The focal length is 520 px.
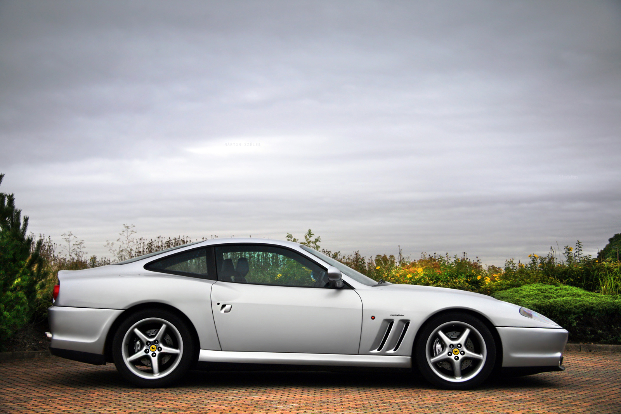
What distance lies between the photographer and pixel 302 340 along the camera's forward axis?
537cm

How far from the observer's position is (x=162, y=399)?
4973mm

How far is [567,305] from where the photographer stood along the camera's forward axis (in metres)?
9.21

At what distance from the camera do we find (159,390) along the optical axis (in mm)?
5379

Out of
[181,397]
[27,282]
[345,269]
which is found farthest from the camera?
[27,282]

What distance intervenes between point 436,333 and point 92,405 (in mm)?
3419

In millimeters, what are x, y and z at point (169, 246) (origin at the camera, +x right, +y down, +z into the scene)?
(-3903, 1098, 14445)

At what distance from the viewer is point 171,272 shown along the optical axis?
227 inches

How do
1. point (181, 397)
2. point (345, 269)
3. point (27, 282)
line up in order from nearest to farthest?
point (181, 397) → point (345, 269) → point (27, 282)

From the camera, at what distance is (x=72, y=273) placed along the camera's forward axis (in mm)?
5824

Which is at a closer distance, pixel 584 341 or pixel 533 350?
pixel 533 350

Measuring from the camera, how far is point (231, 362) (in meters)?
5.37

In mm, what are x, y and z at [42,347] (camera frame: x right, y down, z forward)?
(-4443, 2329, 8633)

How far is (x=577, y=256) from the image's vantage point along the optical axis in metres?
12.9

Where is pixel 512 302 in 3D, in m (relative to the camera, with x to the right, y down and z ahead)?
(3.82, 1.81, 9.86)

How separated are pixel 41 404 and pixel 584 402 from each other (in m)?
5.22

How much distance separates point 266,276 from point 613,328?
22.5 ft

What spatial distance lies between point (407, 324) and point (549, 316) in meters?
5.07

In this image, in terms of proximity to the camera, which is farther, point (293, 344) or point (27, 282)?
point (27, 282)

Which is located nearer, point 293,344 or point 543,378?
point 293,344

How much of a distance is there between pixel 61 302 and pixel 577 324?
27.5 feet

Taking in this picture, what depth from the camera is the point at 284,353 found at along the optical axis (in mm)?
5387

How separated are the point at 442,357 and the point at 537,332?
1.04 meters
